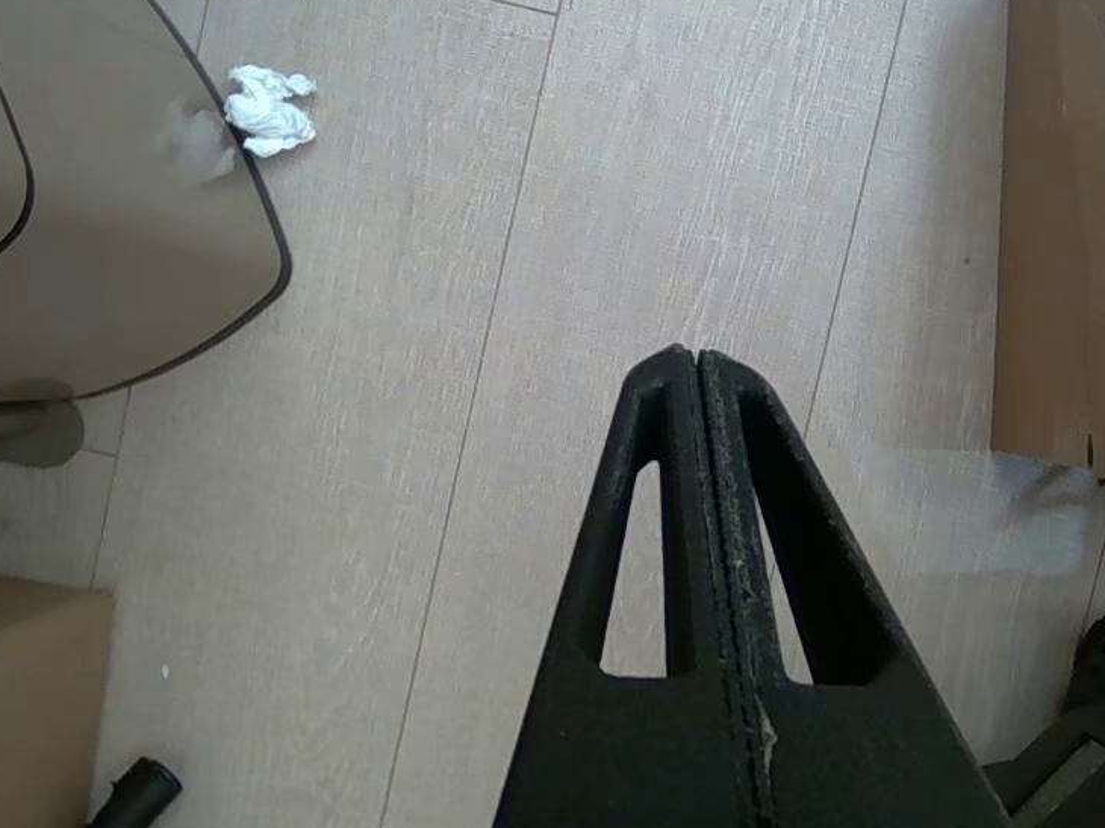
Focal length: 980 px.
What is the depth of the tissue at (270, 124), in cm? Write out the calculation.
True span ≈ 5.5 cm
Edge pixels: (270, 70), (270, 155)
Apparent span = 155 − 70 = 85 px
Distance from the camera = focal length × true span / apparent span = 980 × 5.5 / 85 = 63.4 cm
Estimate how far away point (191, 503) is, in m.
0.666
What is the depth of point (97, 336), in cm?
52.0
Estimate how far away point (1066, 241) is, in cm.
56.1
